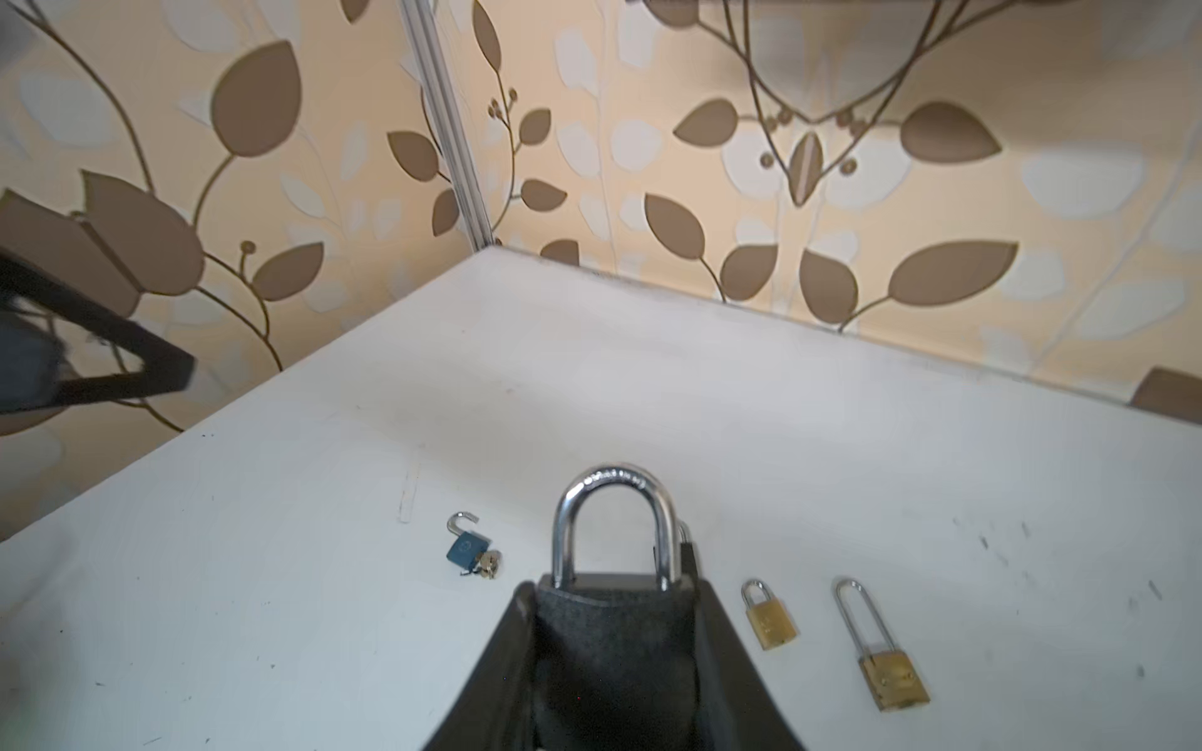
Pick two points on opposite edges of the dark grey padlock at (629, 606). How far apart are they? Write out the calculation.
Physical size ≈ 3.1 cm
Endpoints: (537, 605), (694, 608)
Size in the image = √((694 − 537)² + (608 − 605)²) = 157 px
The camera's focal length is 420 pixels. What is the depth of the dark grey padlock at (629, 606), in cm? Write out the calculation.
Depth = focal length × physical size / size in the image = 420 × 3.1 / 157 = 8.3 cm
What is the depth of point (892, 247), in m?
0.48
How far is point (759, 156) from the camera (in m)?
0.51
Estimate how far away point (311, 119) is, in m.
0.59
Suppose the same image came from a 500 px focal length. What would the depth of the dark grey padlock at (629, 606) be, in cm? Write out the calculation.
Depth = focal length × physical size / size in the image = 500 × 3.1 / 157 = 9.9 cm
